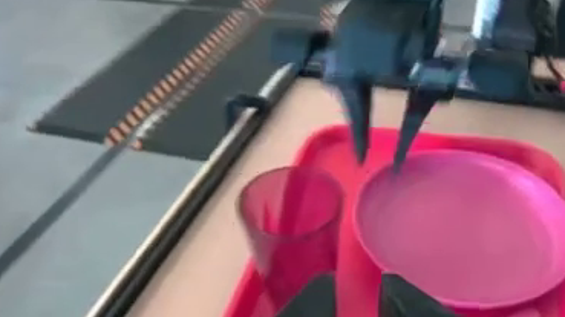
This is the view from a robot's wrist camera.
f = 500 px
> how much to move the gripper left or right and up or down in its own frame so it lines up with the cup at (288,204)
3.1 centimeters left, 8.0 centimeters down
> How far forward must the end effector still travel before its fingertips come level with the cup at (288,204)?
28.6 centimeters
